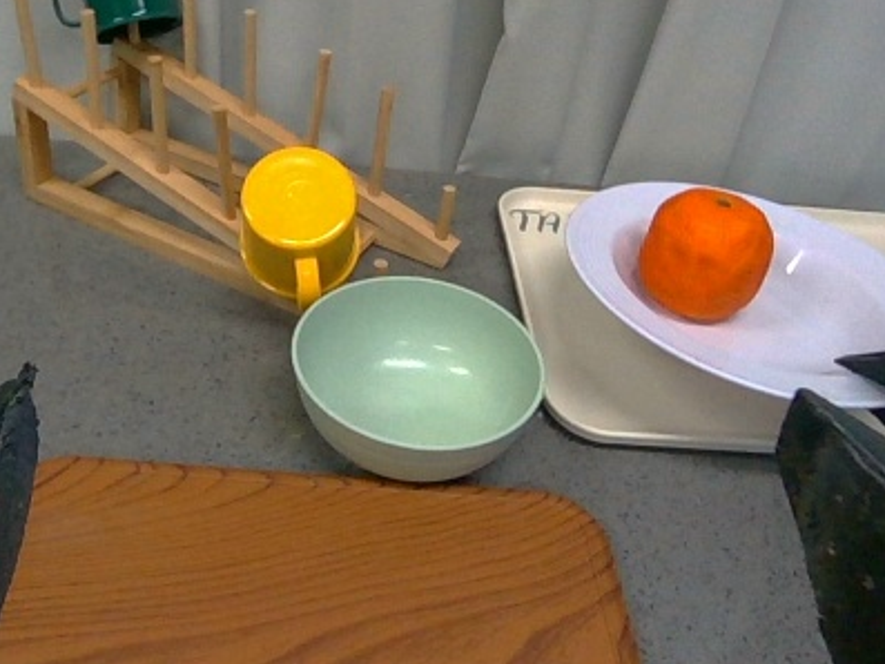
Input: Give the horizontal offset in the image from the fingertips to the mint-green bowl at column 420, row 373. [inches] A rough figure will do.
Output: right by 2
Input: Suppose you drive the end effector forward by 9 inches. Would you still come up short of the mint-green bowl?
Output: Yes
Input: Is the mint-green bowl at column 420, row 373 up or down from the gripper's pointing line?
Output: down
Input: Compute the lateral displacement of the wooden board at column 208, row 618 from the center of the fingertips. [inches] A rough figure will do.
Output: left by 2
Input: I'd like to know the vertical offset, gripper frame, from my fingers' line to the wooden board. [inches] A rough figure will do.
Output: down by 11
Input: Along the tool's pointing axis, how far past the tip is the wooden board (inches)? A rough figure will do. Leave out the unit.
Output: 7
